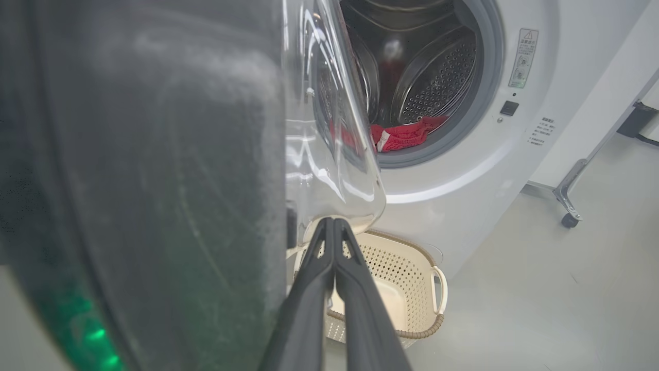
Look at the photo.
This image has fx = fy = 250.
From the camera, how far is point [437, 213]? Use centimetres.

50.8 cm

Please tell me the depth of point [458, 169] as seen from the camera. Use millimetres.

456 mm

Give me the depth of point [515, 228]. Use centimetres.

92.3 cm

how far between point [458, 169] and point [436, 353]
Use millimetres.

392 mm

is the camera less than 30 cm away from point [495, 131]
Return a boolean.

False

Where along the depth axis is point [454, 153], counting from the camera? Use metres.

0.445 m

